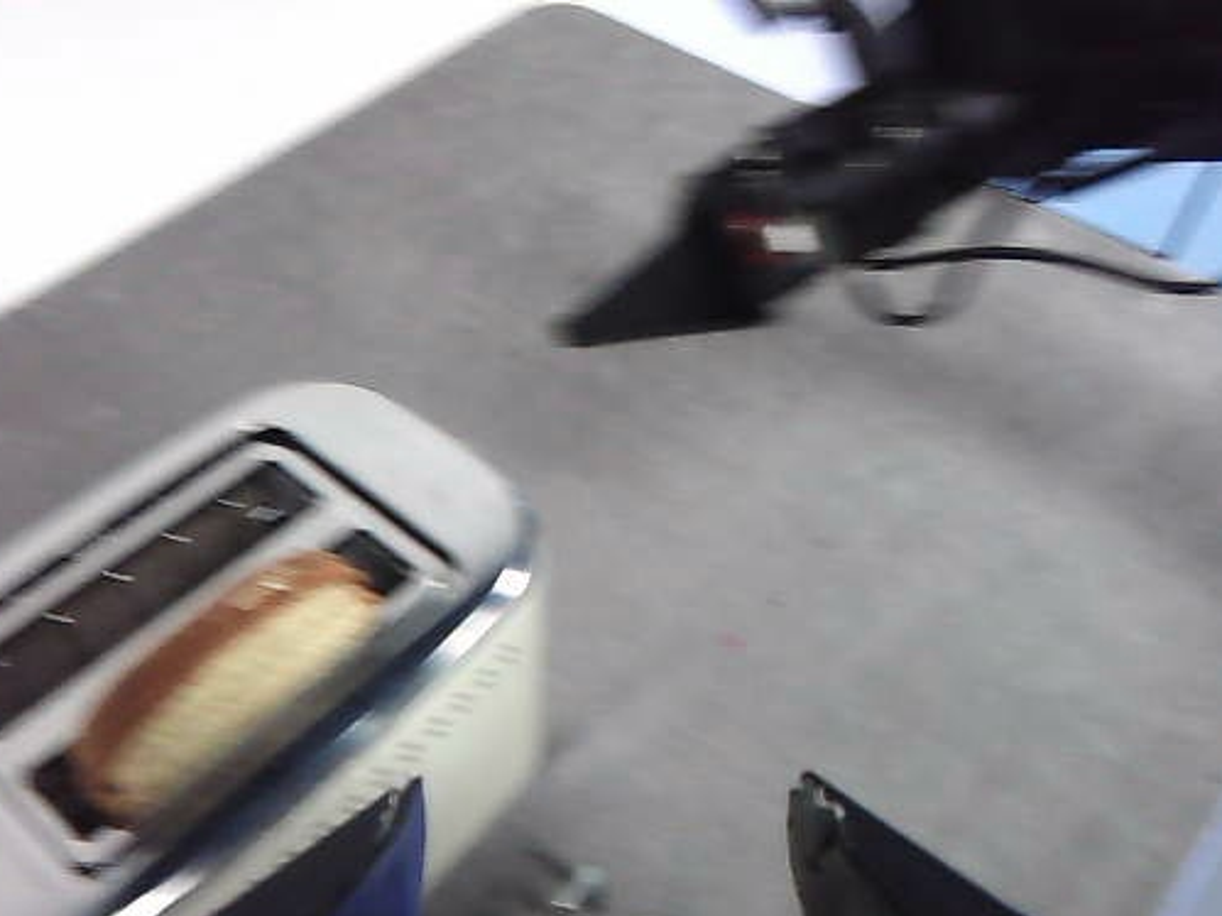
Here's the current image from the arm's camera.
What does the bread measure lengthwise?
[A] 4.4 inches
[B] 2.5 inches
A

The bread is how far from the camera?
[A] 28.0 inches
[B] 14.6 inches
B

